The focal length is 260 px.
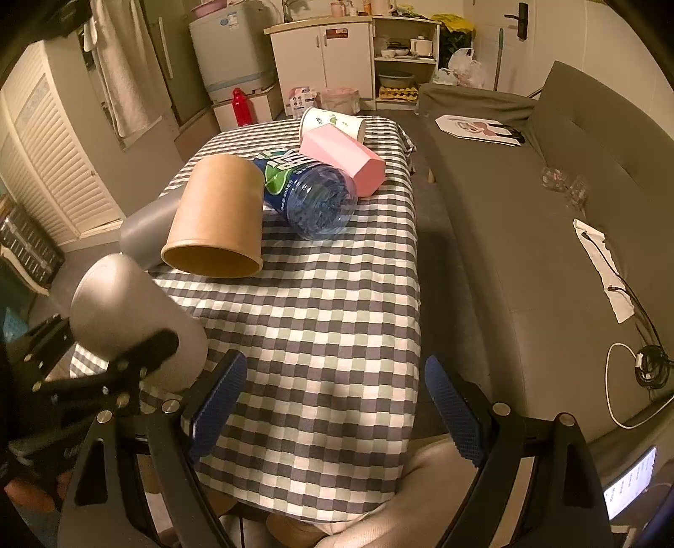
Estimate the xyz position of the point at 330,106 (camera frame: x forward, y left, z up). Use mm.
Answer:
(1482, 40, 1204)

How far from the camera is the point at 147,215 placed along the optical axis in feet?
0.706

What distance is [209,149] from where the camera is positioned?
43.4 centimetres

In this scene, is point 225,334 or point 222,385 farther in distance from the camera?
point 225,334

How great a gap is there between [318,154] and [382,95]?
6.121ft

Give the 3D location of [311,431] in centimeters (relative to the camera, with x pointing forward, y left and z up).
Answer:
(15.7, 1.7, -10.2)

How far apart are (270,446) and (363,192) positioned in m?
0.257

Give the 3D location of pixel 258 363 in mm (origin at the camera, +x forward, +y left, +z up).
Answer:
(189, 61, -62)

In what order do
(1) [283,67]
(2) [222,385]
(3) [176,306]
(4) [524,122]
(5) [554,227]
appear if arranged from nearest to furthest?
(2) [222,385] → (3) [176,306] → (5) [554,227] → (4) [524,122] → (1) [283,67]

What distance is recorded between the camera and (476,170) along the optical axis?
646 mm

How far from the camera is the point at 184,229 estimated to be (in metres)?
0.162

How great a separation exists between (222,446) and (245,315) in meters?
0.112

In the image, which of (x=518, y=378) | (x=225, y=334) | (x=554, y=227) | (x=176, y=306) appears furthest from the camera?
(x=554, y=227)

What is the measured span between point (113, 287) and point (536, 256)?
0.690 meters

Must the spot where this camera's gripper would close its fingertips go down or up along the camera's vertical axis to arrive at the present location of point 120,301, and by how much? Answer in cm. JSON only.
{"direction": "up", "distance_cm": 2.6}

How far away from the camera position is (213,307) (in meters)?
0.221

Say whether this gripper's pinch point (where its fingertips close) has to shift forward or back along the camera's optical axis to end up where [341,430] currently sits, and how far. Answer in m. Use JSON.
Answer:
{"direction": "forward", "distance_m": 0.026}

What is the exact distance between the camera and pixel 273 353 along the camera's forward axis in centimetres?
19.2

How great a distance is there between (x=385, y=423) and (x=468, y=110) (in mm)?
1206

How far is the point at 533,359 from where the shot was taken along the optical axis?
1.148 feet

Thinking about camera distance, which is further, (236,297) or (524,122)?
(524,122)

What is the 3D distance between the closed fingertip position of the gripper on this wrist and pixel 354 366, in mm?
56

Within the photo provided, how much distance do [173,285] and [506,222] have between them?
0.674 meters

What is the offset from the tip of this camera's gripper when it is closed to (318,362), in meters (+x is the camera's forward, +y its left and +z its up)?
(0.056, 0.014, -0.022)

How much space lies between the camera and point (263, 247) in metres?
0.257

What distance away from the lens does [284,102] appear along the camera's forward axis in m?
1.664

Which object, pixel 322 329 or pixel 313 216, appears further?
pixel 313 216
